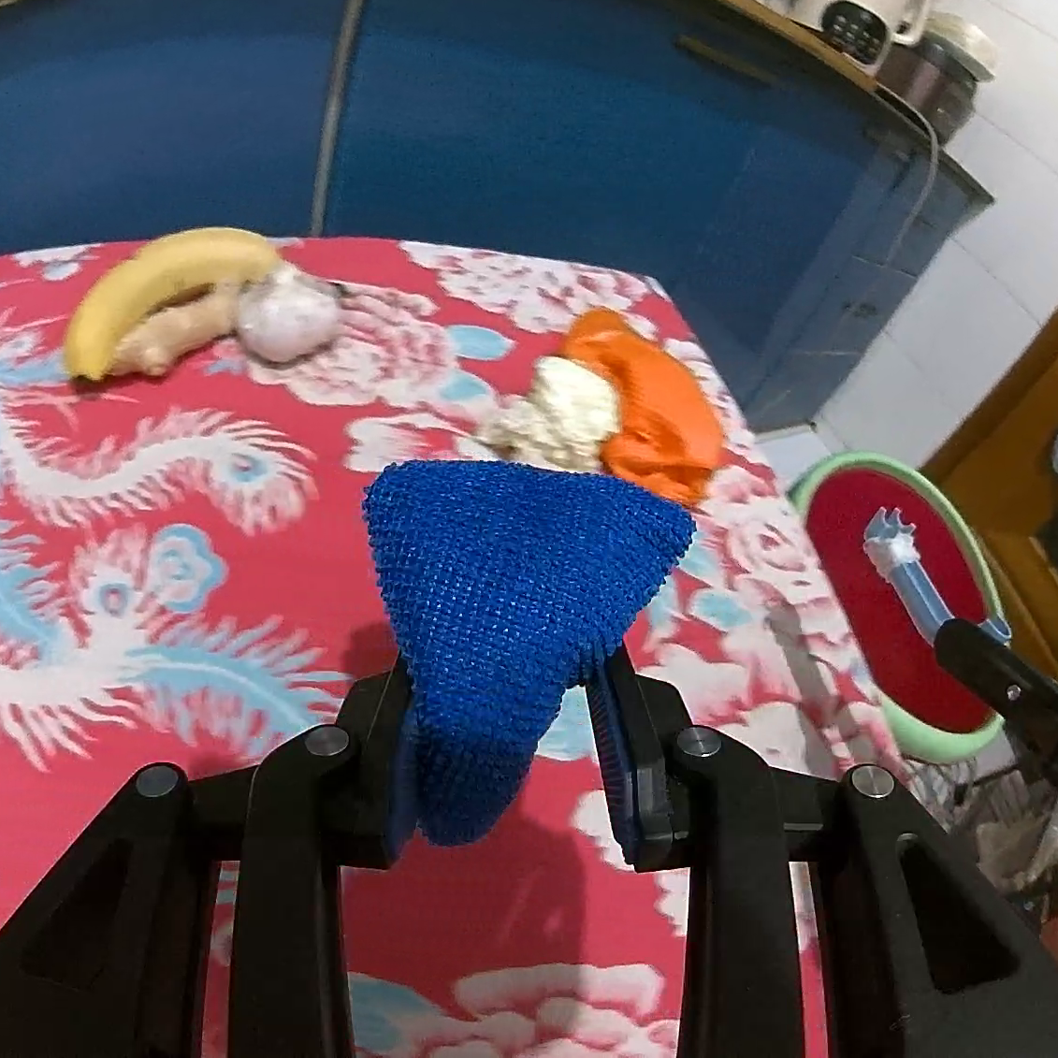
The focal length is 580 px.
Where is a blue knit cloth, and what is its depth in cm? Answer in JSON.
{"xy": [514, 574], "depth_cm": 9.9}
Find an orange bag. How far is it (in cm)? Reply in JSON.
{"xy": [670, 443], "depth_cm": 27.4}
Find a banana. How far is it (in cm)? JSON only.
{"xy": [176, 266], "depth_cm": 26.1}
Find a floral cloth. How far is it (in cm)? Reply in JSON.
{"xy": [46, 591], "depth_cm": 16.6}
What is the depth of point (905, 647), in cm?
43.7
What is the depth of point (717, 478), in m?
0.31
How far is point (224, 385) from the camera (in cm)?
25.3
